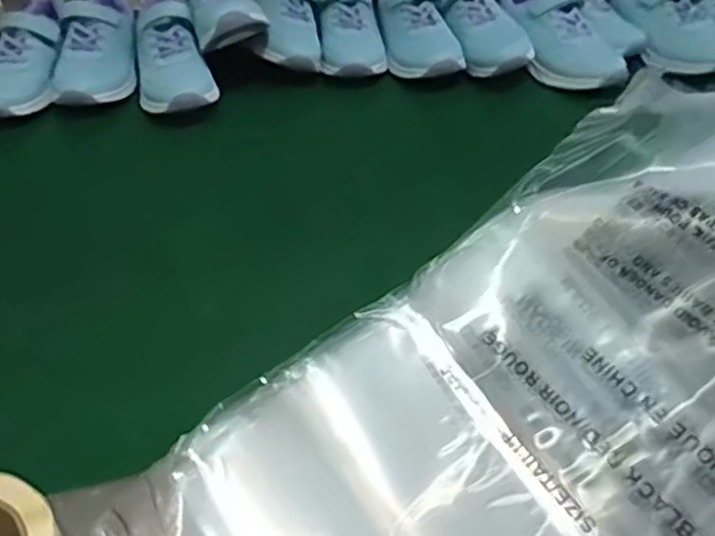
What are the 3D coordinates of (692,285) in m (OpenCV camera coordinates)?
(0.144, 0.007, 0.314)

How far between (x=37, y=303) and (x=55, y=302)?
0.055 ft

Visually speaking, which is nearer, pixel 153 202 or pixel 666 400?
pixel 666 400

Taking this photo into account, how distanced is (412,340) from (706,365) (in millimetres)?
132

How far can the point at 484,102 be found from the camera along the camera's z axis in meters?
0.931

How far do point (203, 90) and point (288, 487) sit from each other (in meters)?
0.615

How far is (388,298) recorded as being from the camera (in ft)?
1.231

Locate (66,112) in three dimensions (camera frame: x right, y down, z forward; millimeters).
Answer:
(-357, -191, 851)

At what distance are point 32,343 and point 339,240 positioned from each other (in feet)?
1.445

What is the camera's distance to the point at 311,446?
34.9 centimetres

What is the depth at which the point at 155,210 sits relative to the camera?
0.876 metres

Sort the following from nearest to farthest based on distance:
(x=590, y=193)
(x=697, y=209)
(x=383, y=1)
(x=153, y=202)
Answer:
1. (x=697, y=209)
2. (x=590, y=193)
3. (x=153, y=202)
4. (x=383, y=1)

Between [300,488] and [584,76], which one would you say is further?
[584,76]

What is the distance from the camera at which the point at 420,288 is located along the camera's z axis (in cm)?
36.6

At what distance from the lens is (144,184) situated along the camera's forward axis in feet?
2.864

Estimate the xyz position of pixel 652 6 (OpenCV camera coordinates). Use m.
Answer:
(0.408, -0.364, 0.990)

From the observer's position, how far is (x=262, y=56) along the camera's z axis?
2.947ft

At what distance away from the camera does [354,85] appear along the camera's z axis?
0.930 metres

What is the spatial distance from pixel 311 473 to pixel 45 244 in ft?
1.887

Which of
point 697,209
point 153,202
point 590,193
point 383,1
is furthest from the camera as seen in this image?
point 383,1

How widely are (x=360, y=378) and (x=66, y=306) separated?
370 mm

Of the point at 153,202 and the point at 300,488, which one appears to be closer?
the point at 300,488

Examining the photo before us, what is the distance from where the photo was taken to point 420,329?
36.6 centimetres
